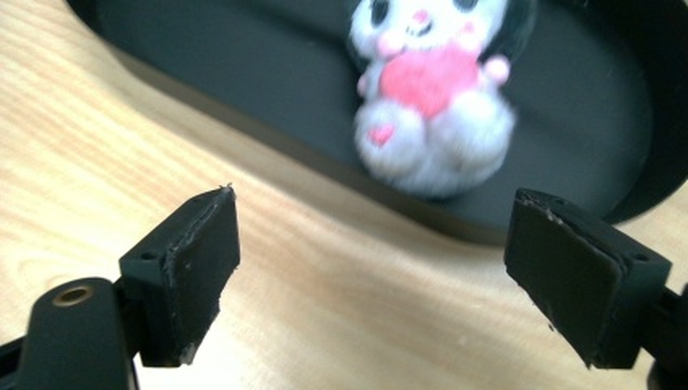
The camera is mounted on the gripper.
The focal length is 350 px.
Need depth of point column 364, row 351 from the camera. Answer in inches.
5.3in

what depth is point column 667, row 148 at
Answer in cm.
14.5cm

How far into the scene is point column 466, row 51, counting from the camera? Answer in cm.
12.0cm

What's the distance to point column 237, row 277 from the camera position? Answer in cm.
14.4cm

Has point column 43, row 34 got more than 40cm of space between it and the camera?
No

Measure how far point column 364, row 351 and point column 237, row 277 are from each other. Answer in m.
0.058m

